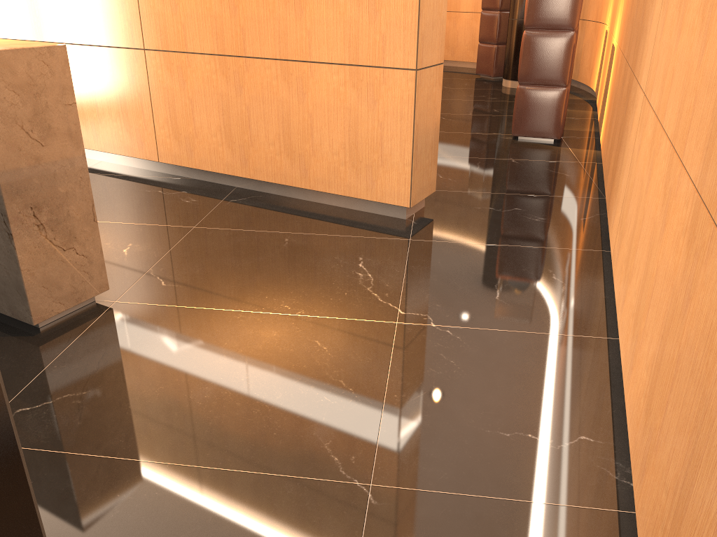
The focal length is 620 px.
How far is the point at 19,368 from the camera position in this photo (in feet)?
7.97

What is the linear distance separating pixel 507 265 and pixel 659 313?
1633 millimetres

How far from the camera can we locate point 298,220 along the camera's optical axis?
3960 millimetres

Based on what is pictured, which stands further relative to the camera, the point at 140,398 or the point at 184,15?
the point at 184,15

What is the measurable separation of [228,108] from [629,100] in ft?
8.39

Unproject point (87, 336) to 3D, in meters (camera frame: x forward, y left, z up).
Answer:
(2.65, 1.16, -0.29)

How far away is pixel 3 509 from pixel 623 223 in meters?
2.68

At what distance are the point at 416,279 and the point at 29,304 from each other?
1.77m

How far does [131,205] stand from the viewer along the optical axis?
13.8 ft

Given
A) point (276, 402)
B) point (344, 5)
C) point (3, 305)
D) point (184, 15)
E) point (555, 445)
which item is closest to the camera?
point (555, 445)

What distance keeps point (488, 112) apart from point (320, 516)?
638cm

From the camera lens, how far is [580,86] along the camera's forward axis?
9.11m

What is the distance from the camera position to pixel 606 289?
310 cm

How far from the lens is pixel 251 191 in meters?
4.49

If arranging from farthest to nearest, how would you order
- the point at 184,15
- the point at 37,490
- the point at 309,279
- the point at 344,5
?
1. the point at 184,15
2. the point at 344,5
3. the point at 309,279
4. the point at 37,490

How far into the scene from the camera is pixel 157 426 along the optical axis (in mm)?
2117

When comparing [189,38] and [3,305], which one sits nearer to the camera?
[3,305]

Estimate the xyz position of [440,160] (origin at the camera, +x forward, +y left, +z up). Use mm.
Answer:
(5339, -701, 930)

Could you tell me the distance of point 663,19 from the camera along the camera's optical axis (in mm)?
2545

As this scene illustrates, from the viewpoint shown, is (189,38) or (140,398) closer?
(140,398)

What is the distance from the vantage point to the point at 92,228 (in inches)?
110

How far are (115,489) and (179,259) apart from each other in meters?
1.71

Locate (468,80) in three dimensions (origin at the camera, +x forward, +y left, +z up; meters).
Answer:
(9.84, -1.74, 2.99)
